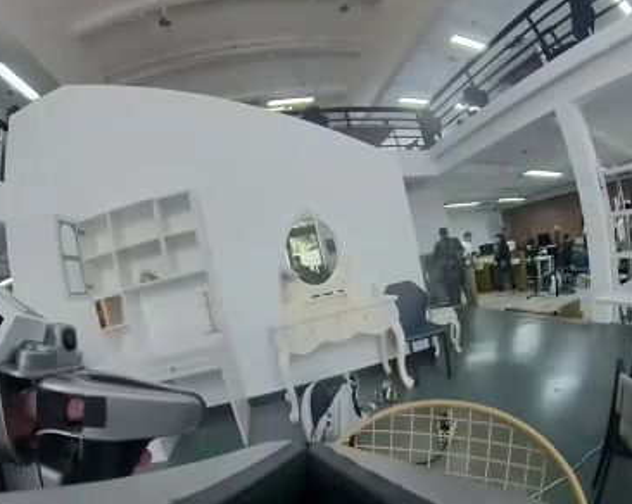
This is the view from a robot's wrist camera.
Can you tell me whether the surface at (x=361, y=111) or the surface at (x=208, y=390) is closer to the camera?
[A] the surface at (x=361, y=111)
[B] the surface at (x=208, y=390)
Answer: B
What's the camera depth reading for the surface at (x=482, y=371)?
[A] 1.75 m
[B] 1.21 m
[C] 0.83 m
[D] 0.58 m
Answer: A
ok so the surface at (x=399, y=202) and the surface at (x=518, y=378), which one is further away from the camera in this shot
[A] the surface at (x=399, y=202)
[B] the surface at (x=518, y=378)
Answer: A
